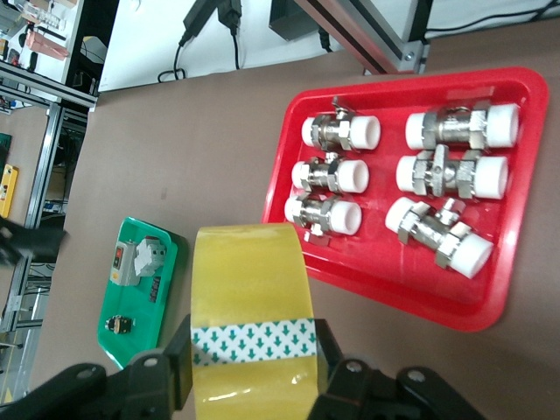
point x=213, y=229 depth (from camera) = 17.9 centimetres
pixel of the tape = x=252, y=280
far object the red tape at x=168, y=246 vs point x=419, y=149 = Not in the image
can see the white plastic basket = 0
